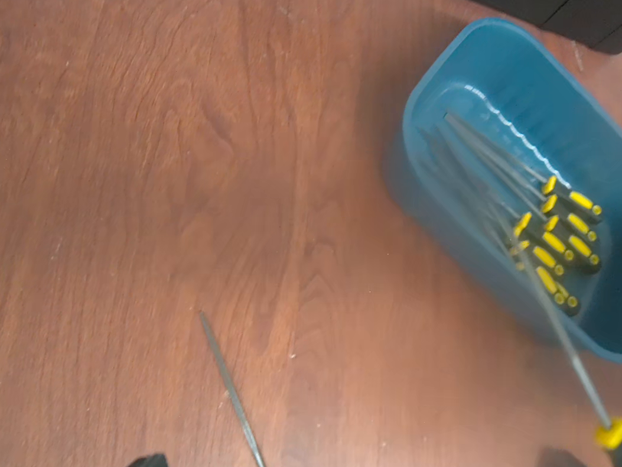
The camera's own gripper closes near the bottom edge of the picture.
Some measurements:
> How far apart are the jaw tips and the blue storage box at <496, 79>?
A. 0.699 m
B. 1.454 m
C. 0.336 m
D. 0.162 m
C. 0.336 m
